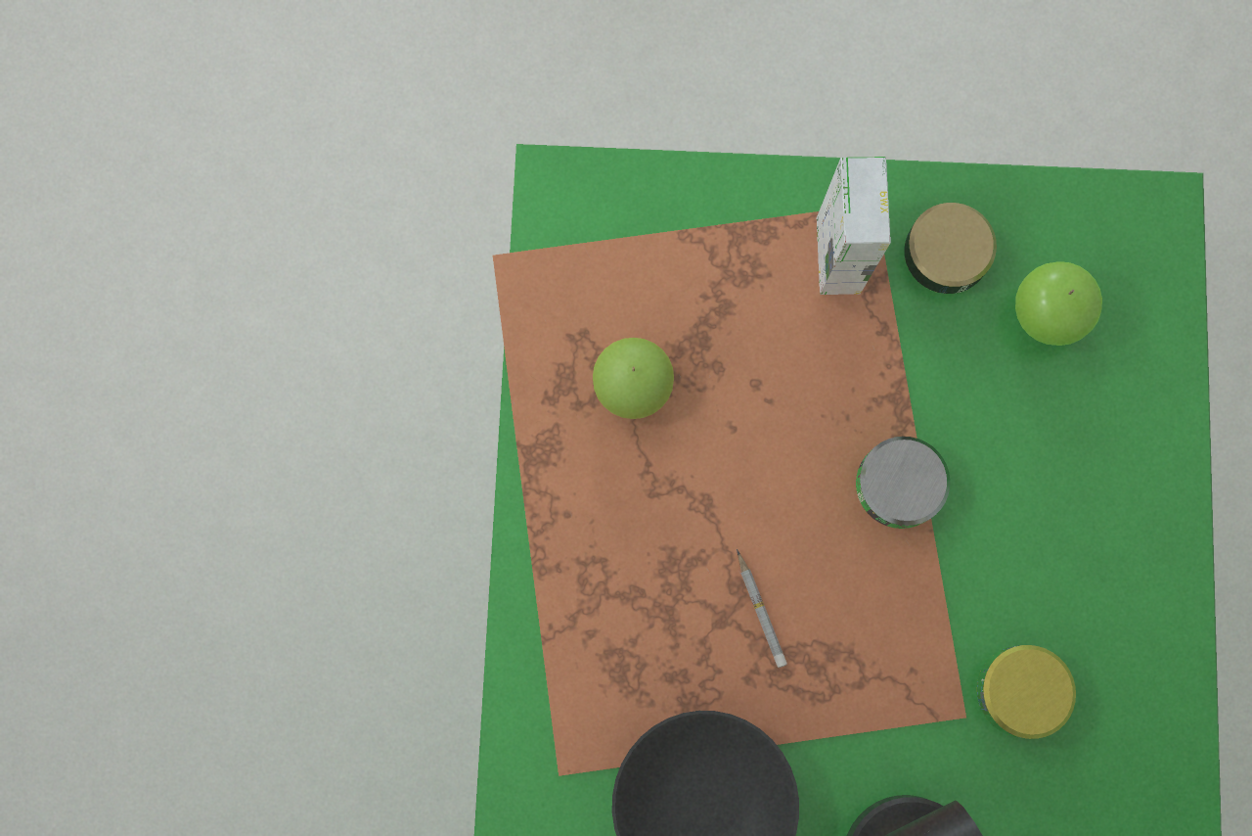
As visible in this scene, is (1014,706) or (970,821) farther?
(1014,706)

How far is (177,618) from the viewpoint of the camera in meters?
2.182

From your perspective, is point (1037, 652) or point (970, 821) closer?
point (970, 821)

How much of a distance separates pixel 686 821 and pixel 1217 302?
4.485ft

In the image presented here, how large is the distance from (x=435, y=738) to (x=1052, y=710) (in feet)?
3.499

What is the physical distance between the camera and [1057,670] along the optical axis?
53.20 inches

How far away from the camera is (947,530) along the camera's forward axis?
1.410 m

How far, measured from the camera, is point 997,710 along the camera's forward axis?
1.345 meters

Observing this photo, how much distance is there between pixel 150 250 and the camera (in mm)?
2284

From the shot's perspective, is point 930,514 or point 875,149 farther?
point 875,149

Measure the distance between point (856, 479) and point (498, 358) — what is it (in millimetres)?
951

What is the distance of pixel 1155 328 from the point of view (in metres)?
1.445

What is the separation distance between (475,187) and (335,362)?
351mm

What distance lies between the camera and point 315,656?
2.171 meters

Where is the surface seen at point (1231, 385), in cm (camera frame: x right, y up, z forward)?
(92.6, 5.0, 224.4)

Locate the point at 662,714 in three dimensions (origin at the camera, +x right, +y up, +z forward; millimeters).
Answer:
(34, -278, 1377)

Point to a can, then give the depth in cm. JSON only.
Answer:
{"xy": [1026, 691], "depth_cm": 134.8}

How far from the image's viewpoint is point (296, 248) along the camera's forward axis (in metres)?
2.284
